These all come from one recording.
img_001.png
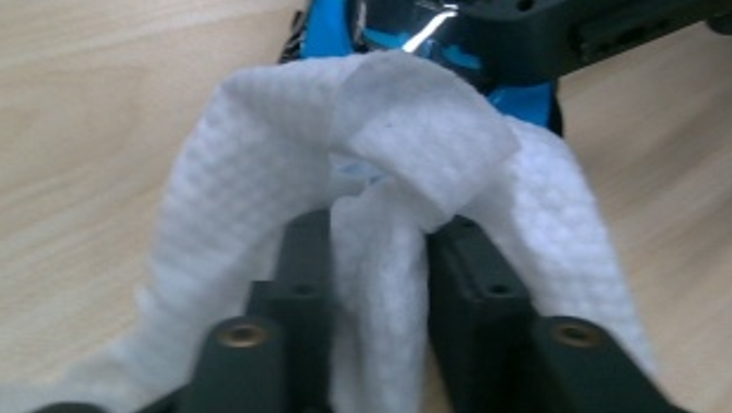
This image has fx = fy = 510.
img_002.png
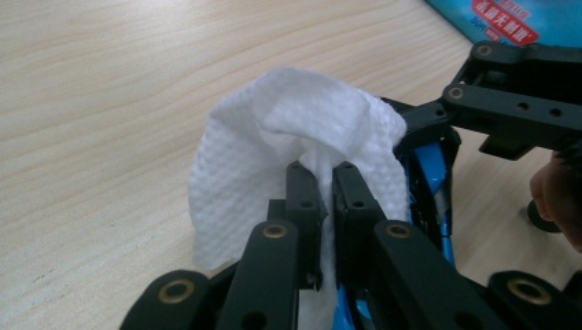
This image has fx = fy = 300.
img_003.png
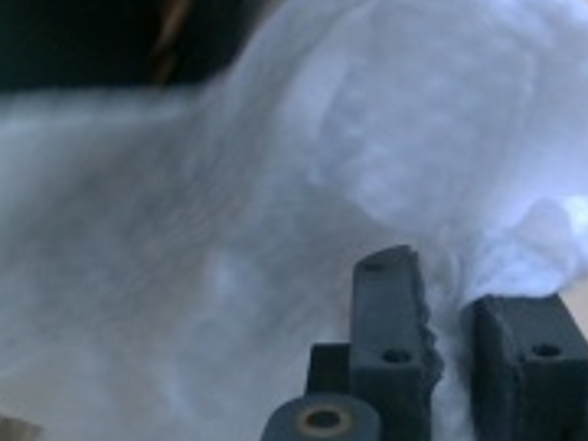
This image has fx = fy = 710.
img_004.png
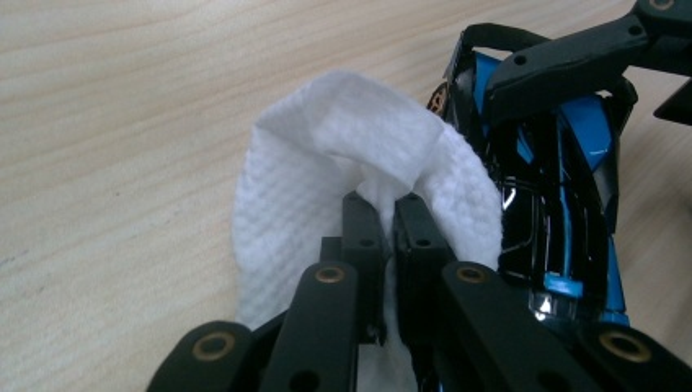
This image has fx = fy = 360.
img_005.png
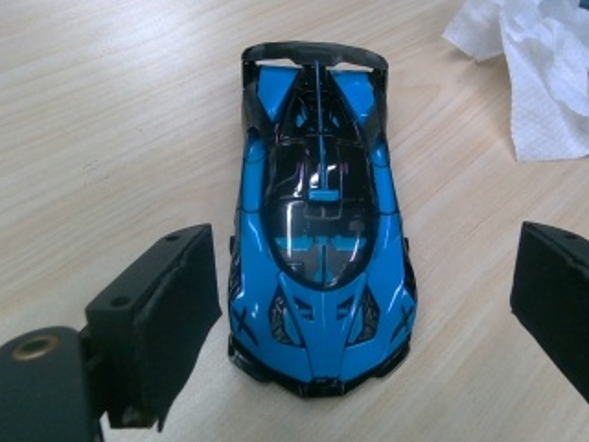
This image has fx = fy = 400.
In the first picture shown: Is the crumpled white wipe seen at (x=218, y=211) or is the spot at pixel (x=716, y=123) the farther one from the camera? The spot at pixel (x=716, y=123) is more distant.
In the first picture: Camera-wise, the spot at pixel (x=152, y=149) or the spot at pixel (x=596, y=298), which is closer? That's the spot at pixel (x=596, y=298).
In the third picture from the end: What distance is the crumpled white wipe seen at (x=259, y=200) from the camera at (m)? The crumpled white wipe seen at (x=259, y=200) sits about 0.104 m away.
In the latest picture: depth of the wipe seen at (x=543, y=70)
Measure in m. 0.212 m or so.
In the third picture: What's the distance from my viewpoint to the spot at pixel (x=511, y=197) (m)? Its depth is about 0.100 m.
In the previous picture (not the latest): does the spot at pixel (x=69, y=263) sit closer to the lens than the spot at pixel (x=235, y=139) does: yes
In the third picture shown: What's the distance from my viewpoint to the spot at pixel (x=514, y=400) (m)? I'd estimate 0.072 m.
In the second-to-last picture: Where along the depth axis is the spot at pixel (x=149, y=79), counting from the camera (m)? Its depth is about 0.117 m.
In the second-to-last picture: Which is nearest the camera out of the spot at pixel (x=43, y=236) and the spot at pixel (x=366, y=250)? It looks like the spot at pixel (x=366, y=250) is nearer.
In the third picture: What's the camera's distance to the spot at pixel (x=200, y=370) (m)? Depth: 0.111 m.
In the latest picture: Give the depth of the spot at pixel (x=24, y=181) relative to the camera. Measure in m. The depth is 0.181 m.
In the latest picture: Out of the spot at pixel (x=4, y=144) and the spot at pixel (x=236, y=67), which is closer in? Should be the spot at pixel (x=4, y=144).
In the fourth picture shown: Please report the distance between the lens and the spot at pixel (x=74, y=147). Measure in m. I'd estimate 0.104 m.
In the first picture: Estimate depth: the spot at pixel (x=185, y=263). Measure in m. Its depth is about 0.088 m.
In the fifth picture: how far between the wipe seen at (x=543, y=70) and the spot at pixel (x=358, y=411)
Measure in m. Close to 0.205 m.
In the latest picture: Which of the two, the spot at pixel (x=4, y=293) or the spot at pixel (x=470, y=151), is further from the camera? The spot at pixel (x=470, y=151), I'd say.
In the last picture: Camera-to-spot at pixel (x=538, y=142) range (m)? Its depth is about 0.206 m.
